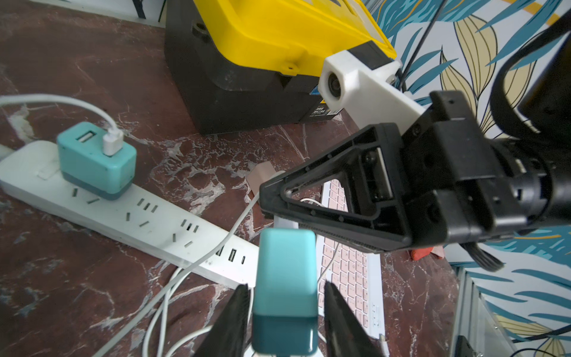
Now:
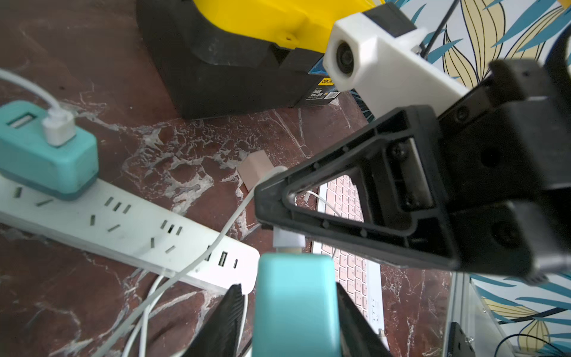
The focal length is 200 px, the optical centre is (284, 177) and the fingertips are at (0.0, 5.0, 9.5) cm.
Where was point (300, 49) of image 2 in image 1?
[301, 75]
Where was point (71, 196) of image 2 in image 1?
[114, 196]
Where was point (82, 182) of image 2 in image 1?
[123, 185]
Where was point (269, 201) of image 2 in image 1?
[271, 195]
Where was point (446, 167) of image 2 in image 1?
[404, 169]
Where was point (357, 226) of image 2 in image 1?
[336, 214]
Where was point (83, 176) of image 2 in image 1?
[124, 180]
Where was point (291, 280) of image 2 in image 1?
[283, 245]
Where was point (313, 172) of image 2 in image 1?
[305, 174]
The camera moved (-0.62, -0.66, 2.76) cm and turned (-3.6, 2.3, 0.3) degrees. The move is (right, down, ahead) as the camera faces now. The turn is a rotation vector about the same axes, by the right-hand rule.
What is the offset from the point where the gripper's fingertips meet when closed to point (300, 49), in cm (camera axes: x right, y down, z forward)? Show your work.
In image 1: (301, 75)
Lens distortion: small
Without the rotation = (301, 75) rotated by (3.6, -2.3, -0.3) degrees = (293, 59)
Shift in y = 59 - 49 = 10 px
Pixels from centre = 59 - 177 = -118 px
Depth = (focal length * move down - pixels from centre * move ahead) / shift = (200 * (-0.66) - (-118) * 2.76) / 10 = (-132 - (-325.68)) / 10 = 193.68 / 10 = 19.4 cm
Right of the camera ≈ 1.5 cm
Down from the camera ≈ -11.7 cm
From the fingertips = (right, down, depth) - fingertips = (1.5, -11.7, 19.4) - (0.0, 5.0, 9.5) = (1.5, -16.7, 9.9) cm
Between the fingers? no
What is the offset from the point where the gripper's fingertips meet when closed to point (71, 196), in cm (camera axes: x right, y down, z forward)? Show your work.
In image 1: (114, 196)
Lens distortion: small
Without the rotation = (114, 196) rotated by (3.6, -2.3, -0.3) degrees = (101, 185)
Shift in x = 101 - 71 = 30 px
Pixels from centre = 101 - 284 = -183 px
Depth = (focal length * move right - pixels from centre * move ahead) / shift = (200 * (-0.62) - (-183) * 2.76) / 30 = (-124 - (-505.08)) / 30 = 381.08 / 30 = 12.7 cm
Right of the camera = (x - centre x) * depth / focal length = (71 - 284) * 12.7 / 200 = -13.5 cm
Down from the camera = (y - centre y) * depth / focal length = (196 - 177) * 12.7 / 200 = 1.2 cm
From the fingertips = (right, down, depth) - fingertips = (-13.5, 1.2, 12.7) - (0.0, 5.0, 9.5) = (-13.5, -3.8, 3.2) cm
Between the fingers? no
